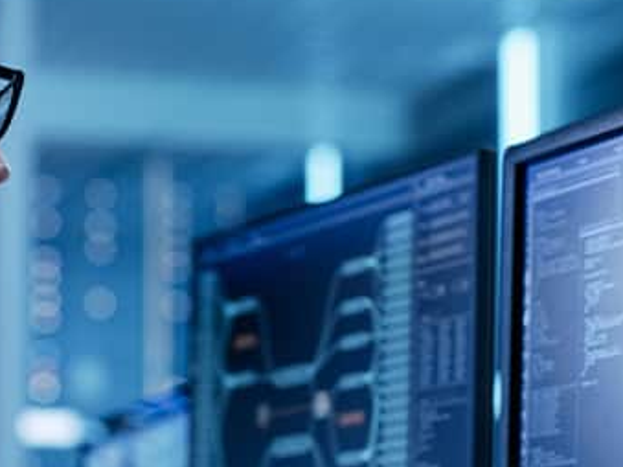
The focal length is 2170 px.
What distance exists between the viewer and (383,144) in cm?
570

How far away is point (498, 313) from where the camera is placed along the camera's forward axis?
148 centimetres

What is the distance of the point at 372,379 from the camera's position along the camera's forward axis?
1664 millimetres

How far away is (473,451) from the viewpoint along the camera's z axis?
1.53 metres

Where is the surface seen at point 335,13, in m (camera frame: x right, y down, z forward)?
(0.06, -0.51, 5.05)

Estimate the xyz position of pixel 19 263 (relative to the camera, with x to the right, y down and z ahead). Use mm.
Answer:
(-553, 58, 4088)

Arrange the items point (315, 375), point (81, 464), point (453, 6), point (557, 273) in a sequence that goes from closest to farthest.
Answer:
point (557, 273), point (315, 375), point (81, 464), point (453, 6)

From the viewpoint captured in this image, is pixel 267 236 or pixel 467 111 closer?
pixel 267 236

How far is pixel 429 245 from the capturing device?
160 centimetres

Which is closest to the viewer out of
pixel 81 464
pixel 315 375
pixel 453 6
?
pixel 315 375

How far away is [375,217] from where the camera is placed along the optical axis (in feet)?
5.48

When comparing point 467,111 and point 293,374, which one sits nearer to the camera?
point 293,374

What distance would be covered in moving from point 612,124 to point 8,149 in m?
2.89

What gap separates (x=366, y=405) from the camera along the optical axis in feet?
5.47

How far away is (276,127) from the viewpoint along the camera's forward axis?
221 inches

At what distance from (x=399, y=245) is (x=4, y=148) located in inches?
99.5

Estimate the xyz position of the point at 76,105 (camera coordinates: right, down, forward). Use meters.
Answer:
(-0.59, -0.32, 5.38)

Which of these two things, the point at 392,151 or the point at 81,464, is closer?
the point at 81,464

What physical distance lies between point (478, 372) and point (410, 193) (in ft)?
0.55

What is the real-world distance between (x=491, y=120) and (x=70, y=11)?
125 centimetres

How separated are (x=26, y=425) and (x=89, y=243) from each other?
104cm

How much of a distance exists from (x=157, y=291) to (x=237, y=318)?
3.59m

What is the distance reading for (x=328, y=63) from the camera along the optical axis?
18.0ft
